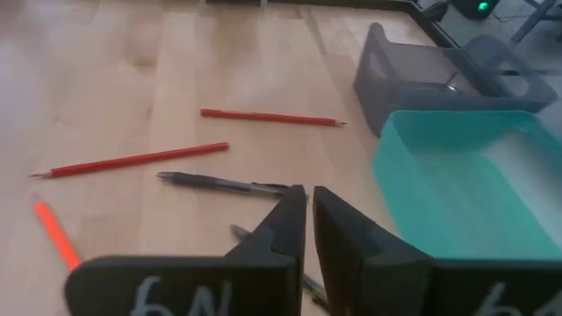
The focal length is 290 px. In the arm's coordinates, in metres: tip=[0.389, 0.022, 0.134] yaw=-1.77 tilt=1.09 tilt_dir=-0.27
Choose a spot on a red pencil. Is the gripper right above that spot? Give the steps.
Red pencil: pixel (84, 168)
Going straight down, the gripper lands at: (268, 306)
Gap right in the image ≈ -0.175 m
Gap up in the image ≈ 0.105 m
Image right, in the arm's axes = (cos(yaw), sin(yaw)) = (cos(-1.77), sin(-1.77)) = (-0.198, -0.980)
Image up, in the arm's axes = (-sin(yaw), cos(yaw)) = (0.980, -0.198)
Move = gap right * image right + gap up * image up = -0.175 * (-0.198, -0.980) + 0.105 * (0.980, -0.198) = (0.138, 0.151) m
Goal = tip + move = (0.389, 0.022) + (0.138, 0.151) = (0.527, 0.173) m
Distance to move = sqrt(0.138^2 + 0.151^2) = 0.205 m
Lined up (within 0.02 m)? 0.205 >= 0.02, so no
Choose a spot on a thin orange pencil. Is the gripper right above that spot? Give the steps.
Thin orange pencil: pixel (57, 236)
Going straight down, the gripper lands at: (268, 306)
Gap right in the image ≈ -0.168 m
Gap up in the image ≈ 0.040 m
Image right, in the arm's axes = (cos(yaw), sin(yaw)) = (cos(-1.77), sin(-1.77)) = (-0.198, -0.980)
Image up, in the arm's axes = (-sin(yaw), cos(yaw)) = (0.980, -0.198)
Move = gap right * image right + gap up * image up = -0.168 * (-0.198, -0.980) + 0.040 * (0.980, -0.198) = (0.072, 0.157) m
Goal = tip + move = (0.389, 0.022) + (0.072, 0.157) = (0.461, 0.179) m
Distance to move = sqrt(0.072^2 + 0.157^2) = 0.173 m
Lined up (within 0.02 m)? 0.173 >= 0.02, so no
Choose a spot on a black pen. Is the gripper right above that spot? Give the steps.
Black pen: pixel (274, 191)
Going straight down, the gripper lands at: (268, 306)
Gap right in the image ≈ 0.001 m
Gap up in the image ≈ 0.099 m
Image right, in the arm's axes = (cos(yaw), sin(yaw)) = (cos(-1.77), sin(-1.77)) = (-0.198, -0.980)
Image up, in the arm's axes = (-sin(yaw), cos(yaw)) = (0.980, -0.198)
Move = gap right * image right + gap up * image up = 0.001 * (-0.198, -0.980) + 0.099 * (0.980, -0.198) = (0.097, -0.021) m
Goal = tip + move = (0.389, 0.022) + (0.097, -0.021) = (0.486, 0.001) m
Distance to move = sqrt(0.097^2 + (-0.021)^2) = 0.099 m
Lined up (within 0.02 m)? 0.099 >= 0.02, so no
